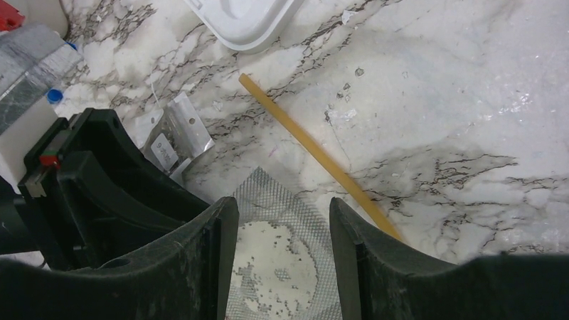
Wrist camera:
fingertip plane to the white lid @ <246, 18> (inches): 5
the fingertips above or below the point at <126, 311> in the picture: above
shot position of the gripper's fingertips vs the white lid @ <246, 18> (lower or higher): lower
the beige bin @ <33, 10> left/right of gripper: left
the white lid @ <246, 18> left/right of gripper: left
